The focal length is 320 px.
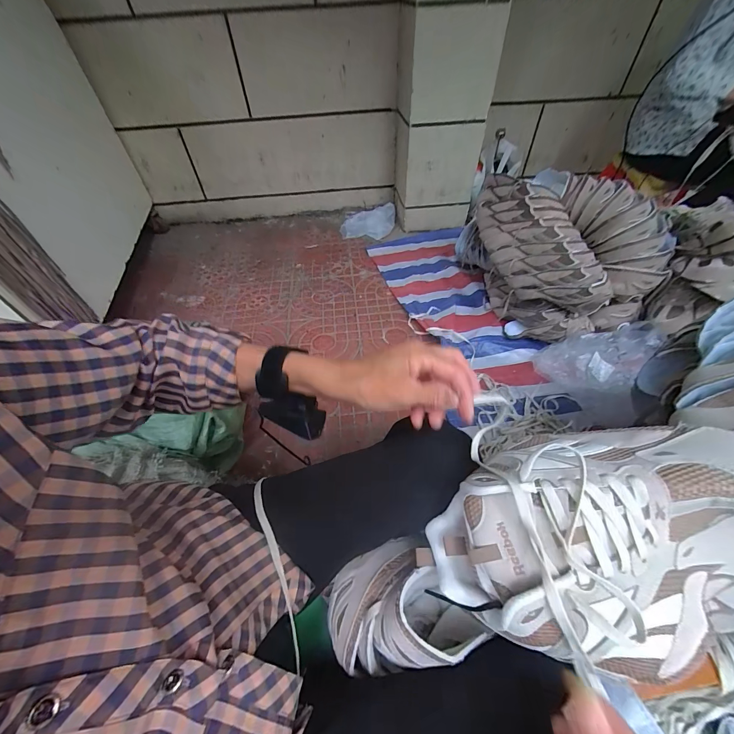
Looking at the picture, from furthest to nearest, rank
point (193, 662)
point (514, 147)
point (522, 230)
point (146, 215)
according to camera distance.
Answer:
point (146, 215) → point (514, 147) → point (522, 230) → point (193, 662)

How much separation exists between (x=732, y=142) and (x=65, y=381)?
1.53m

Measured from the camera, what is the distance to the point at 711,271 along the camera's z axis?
0.78m

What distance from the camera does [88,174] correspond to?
1.25 metres

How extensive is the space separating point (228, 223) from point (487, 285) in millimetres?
1270

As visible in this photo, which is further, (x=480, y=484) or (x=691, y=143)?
(x=691, y=143)

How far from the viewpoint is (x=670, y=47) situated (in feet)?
3.38

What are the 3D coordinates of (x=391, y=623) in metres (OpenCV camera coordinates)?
(0.022, 0.233, 0.292)

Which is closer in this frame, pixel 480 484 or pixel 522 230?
pixel 480 484

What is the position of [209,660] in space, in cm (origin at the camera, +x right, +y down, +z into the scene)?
(-10.8, 20.1, 22.1)

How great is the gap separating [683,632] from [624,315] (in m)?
0.94

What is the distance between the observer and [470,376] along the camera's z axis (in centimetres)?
29.7

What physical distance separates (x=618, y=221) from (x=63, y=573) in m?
1.17

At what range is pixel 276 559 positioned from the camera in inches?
13.20

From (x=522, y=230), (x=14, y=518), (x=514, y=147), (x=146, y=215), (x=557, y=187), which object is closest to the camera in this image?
(x=14, y=518)

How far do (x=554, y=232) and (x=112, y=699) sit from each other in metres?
1.06

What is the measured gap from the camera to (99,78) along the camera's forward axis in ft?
3.58

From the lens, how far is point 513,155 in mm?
1230

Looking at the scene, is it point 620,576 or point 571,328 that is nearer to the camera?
point 620,576

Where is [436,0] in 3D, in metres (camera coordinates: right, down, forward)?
(0.168, -0.890, 0.781)

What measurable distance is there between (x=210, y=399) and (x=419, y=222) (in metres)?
1.36

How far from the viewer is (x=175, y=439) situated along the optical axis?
0.67 meters

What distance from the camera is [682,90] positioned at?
0.85m
